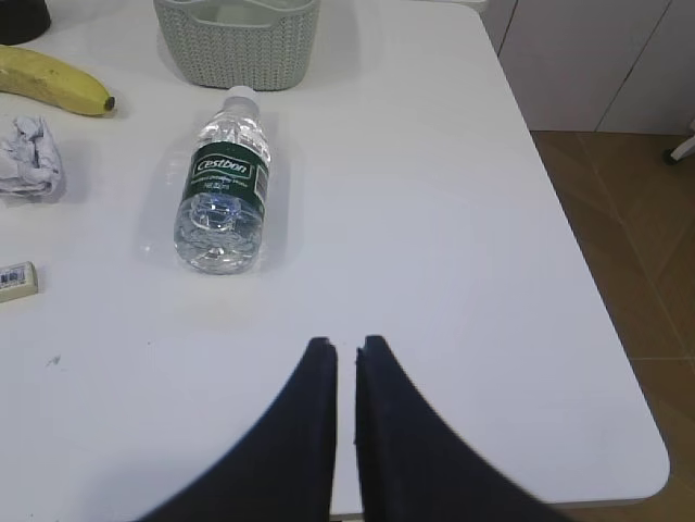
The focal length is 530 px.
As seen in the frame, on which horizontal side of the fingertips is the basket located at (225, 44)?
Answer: left
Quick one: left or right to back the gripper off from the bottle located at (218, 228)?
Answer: right
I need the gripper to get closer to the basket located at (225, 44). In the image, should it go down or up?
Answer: up
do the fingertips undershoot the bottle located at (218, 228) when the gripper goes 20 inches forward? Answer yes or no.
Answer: No
